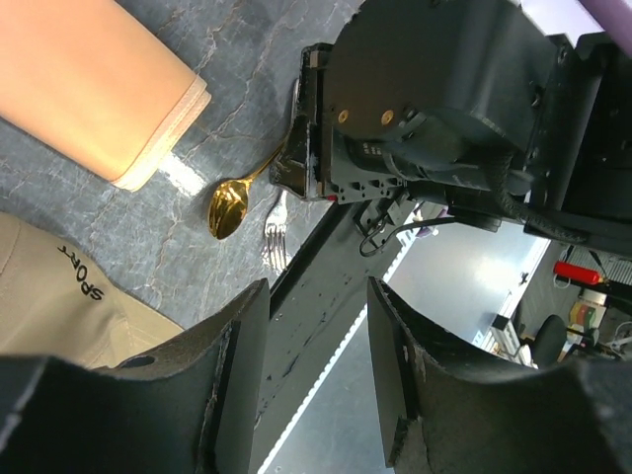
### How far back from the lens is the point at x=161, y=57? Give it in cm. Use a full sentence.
The point at x=161, y=57 has a depth from the camera of 23.0 centimetres.

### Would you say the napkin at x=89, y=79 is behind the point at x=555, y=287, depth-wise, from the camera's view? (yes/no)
No.

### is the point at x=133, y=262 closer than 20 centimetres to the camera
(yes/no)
No.

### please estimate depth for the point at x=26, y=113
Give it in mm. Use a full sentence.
The distance between the lens and the point at x=26, y=113 is 201 millimetres.

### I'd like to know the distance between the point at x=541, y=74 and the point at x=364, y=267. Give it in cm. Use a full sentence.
The distance separating the point at x=541, y=74 and the point at x=364, y=267 is roughly 33.2 centimetres.

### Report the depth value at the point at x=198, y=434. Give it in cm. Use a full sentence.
The camera is separated from the point at x=198, y=434 by 6.6 centimetres.

